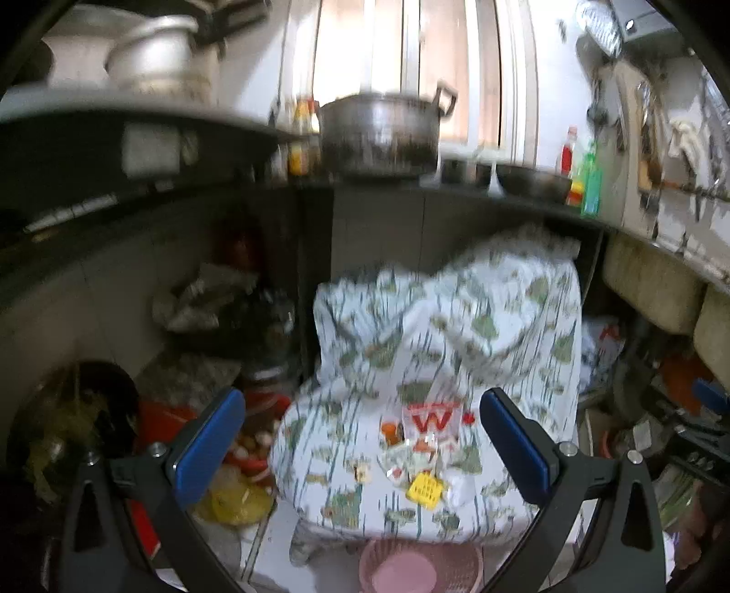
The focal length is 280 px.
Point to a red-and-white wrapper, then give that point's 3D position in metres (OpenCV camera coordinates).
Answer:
(429,422), at (0.128, 0.220, 0.494)

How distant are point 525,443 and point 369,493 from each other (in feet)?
1.41

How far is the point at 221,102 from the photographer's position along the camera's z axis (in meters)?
0.71

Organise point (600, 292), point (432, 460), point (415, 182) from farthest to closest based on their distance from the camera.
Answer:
point (600, 292) → point (415, 182) → point (432, 460)

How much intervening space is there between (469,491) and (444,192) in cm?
55.5

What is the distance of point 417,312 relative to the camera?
0.47 metres

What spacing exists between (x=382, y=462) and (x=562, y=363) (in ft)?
1.63

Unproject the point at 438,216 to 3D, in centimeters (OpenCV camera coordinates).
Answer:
(24.3, -29.1, 84.4)

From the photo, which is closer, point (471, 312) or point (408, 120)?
point (408, 120)

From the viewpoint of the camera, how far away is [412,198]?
83.0cm

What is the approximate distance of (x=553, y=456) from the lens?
0.203 feet

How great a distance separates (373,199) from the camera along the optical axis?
33.36 inches

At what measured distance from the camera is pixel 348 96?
396 mm

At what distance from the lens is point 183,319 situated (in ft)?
1.83

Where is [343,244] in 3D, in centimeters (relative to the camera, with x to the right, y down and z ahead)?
(-6.3, -21.0, 92.6)

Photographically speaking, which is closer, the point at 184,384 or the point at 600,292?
the point at 184,384

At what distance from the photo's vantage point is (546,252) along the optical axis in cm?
58.3

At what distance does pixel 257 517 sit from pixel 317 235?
0.76m

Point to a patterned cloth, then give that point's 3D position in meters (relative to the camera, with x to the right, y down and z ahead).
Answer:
[456,328], at (0.167, 0.038, 0.475)
